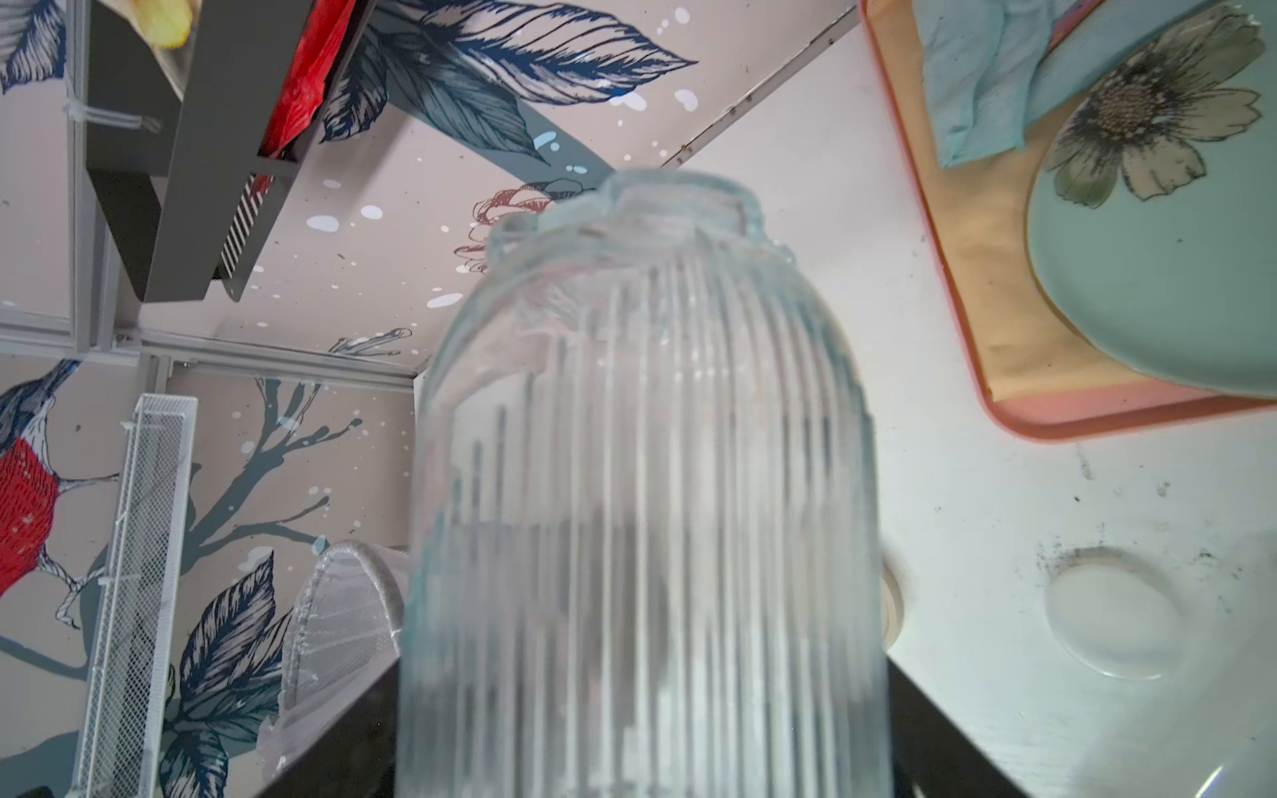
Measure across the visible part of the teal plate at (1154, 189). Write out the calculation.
Actual size ~ 17.7 cm
Edge pixels: (1151, 41), (1151, 375)
Apparent size = 375 - 41 = 334 px
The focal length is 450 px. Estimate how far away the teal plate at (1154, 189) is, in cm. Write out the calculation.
Distance from the camera = focal length * actual size / apparent size = 450 * 17.7 / 334 = 23.8 cm
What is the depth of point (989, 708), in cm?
29.0
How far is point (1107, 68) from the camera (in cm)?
26.7
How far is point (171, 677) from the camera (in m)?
0.595
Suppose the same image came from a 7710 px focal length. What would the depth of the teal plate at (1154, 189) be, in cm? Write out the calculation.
Distance from the camera = focal length * actual size / apparent size = 7710 * 17.7 / 334 = 408.6 cm
